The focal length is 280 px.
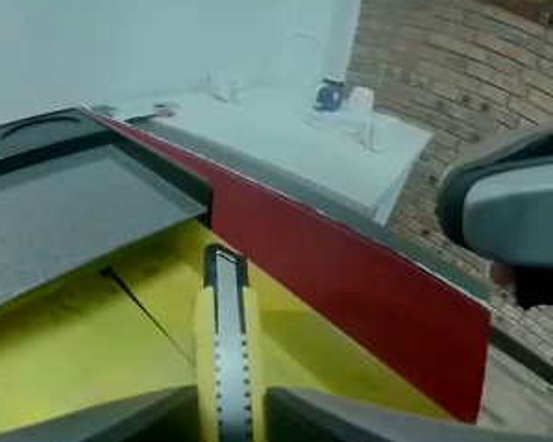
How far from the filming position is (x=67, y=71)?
18.68 inches

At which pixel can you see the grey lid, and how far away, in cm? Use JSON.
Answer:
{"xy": [36, 237], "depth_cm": 13.0}

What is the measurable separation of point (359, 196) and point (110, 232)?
1.038ft

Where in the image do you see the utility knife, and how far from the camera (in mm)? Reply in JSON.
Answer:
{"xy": [226, 330], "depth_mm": 105}

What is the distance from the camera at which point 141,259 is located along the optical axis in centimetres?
19.9

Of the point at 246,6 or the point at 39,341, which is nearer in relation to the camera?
the point at 39,341

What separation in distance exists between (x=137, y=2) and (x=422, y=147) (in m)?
0.81

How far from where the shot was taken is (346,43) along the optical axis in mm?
1136

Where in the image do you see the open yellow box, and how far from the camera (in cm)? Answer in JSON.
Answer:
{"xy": [36, 348], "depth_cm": 12.2}

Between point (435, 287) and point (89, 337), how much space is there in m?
0.29

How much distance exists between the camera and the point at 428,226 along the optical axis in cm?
125.8

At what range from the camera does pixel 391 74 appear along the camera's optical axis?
112.7 cm

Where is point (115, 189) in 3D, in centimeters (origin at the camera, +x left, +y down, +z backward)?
(11.5, -2.5, -18.1)

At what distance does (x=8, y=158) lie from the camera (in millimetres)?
165

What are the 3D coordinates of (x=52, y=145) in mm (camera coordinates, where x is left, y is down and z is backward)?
(190, -71, -192)

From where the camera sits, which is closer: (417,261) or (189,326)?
(189,326)

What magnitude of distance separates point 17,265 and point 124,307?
0.245ft

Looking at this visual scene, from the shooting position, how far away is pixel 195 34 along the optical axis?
2.317 feet

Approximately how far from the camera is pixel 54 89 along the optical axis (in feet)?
1.53

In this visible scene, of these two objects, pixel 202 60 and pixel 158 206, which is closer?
pixel 158 206

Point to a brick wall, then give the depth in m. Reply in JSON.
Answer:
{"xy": [450, 52], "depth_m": 0.965}
